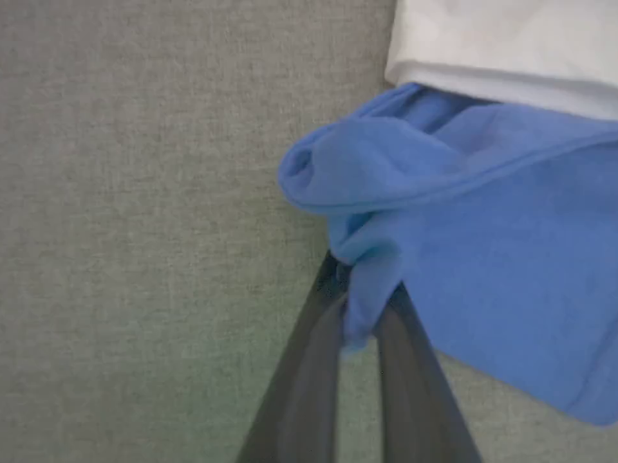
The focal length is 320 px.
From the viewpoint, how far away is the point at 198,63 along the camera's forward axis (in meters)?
0.12

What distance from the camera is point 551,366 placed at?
102 millimetres

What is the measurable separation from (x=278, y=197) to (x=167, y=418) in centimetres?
8.0

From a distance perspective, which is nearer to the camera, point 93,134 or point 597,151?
point 597,151

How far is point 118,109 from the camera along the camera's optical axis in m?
0.12

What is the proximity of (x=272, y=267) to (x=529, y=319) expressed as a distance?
9.3 centimetres

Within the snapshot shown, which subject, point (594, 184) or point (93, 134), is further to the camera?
point (93, 134)

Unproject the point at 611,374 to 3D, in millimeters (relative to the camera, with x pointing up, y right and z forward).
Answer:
(-52, 108, 99)

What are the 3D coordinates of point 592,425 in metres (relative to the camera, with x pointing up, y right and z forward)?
(-0.068, 0.098, 0.097)

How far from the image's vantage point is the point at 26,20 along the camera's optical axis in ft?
0.41

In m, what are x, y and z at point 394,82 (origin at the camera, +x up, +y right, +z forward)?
(0.053, 0.030, 0.108)

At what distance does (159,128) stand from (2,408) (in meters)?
0.11

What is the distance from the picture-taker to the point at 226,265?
110mm

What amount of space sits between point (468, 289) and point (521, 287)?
21 mm

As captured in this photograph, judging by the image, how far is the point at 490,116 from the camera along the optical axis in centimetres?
9.2

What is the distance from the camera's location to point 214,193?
0.368 feet

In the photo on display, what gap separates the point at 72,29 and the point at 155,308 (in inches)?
4.32

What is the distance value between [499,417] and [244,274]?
9.9 centimetres

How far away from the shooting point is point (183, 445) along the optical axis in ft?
0.35

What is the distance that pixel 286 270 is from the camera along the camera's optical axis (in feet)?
0.35
